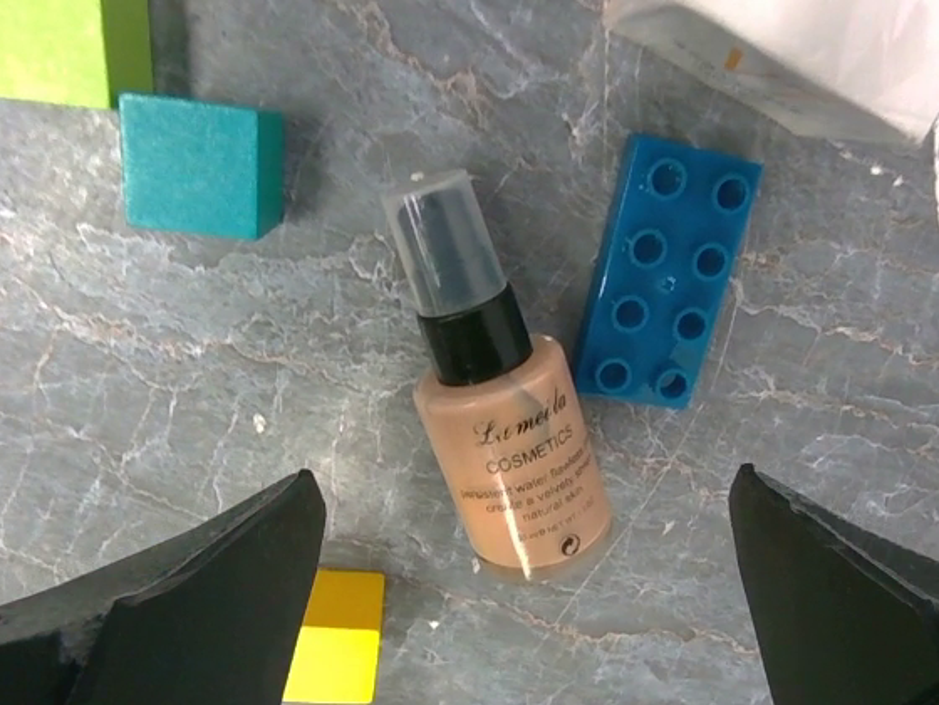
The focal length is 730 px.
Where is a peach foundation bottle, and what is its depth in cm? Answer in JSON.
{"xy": [493, 395], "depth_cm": 15.5}
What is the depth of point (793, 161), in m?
0.179
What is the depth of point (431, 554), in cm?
20.9
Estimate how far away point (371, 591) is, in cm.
20.0
